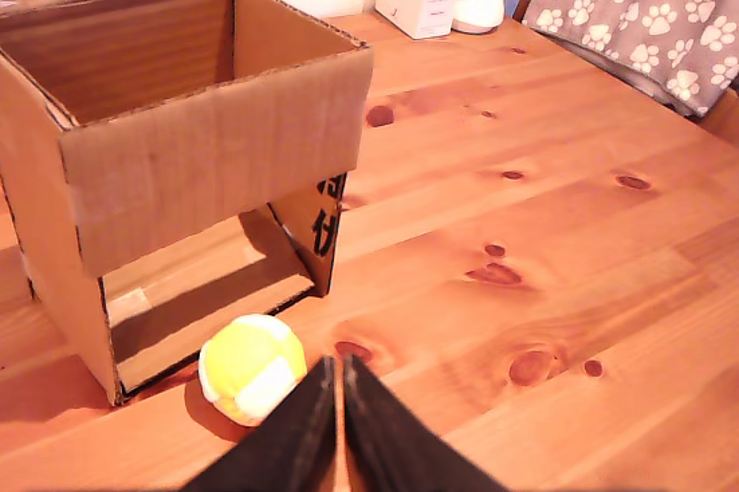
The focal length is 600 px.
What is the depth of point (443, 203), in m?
0.488
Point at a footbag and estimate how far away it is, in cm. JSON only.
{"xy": [252, 369], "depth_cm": 31.2}
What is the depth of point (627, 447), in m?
0.341
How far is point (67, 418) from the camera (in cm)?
32.0
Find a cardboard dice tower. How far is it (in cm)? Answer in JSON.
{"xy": [216, 162], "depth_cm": 26.6}
